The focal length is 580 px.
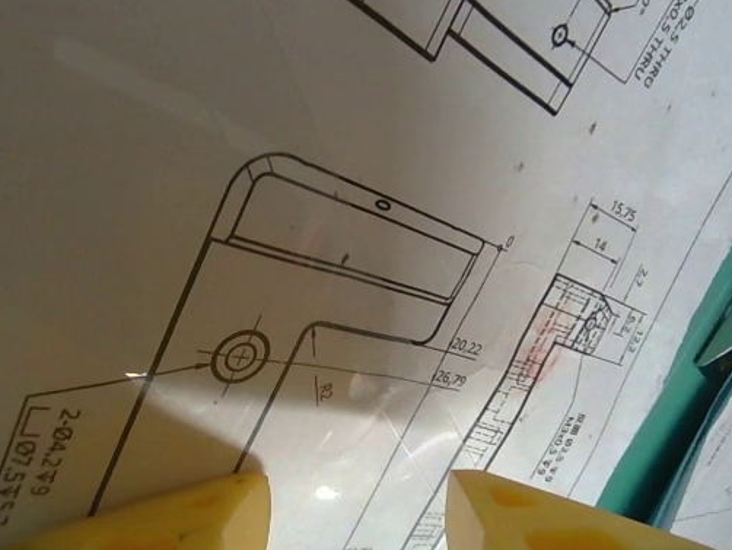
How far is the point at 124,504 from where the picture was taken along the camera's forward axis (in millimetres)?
74

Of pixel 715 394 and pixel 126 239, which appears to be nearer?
pixel 126 239

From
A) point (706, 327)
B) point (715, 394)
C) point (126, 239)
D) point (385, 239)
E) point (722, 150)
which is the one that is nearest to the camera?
point (126, 239)

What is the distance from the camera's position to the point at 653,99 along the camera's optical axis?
4.02 inches

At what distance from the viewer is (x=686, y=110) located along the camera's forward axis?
0.11 metres

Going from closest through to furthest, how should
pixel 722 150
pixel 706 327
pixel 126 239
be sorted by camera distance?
pixel 126 239 → pixel 722 150 → pixel 706 327

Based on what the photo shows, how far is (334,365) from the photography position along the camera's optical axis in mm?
85

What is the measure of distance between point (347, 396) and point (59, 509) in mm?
42

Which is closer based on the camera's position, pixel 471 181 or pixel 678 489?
pixel 471 181

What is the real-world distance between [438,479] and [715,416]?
0.12 meters

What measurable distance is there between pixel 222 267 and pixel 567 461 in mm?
114

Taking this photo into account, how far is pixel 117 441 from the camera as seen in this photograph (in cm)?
6.9

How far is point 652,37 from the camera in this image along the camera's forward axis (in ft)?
0.31

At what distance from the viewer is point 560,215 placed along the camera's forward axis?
0.10 m

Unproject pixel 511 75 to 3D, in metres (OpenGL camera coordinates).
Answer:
(0.020, 0.028, -0.081)

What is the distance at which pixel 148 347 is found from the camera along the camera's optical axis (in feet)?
0.22

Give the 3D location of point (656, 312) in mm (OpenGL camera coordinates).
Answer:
(69, -9, -138)

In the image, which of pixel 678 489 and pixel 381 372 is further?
pixel 678 489

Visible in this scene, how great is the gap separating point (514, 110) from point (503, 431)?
67 mm

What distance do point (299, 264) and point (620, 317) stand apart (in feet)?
0.28

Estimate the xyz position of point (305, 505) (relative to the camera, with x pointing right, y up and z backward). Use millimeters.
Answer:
(-10, -38, -94)

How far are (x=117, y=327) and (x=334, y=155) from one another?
0.03 metres

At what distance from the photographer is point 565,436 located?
139 millimetres
